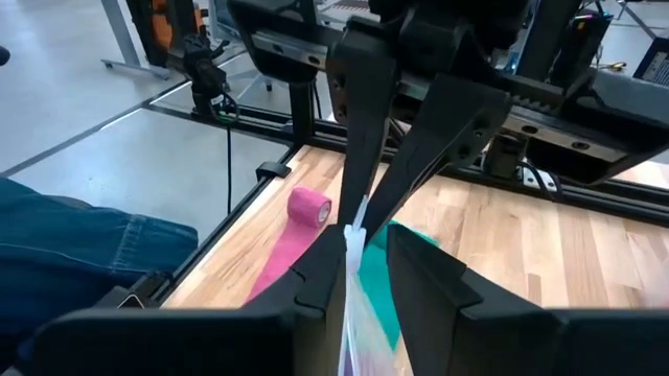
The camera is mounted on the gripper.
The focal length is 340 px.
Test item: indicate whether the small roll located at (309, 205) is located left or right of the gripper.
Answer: Left.
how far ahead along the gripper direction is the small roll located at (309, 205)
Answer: 35.3 cm.
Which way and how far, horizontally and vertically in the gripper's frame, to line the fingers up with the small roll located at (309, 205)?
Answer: Left by 4.4 cm; down by 14.3 cm.
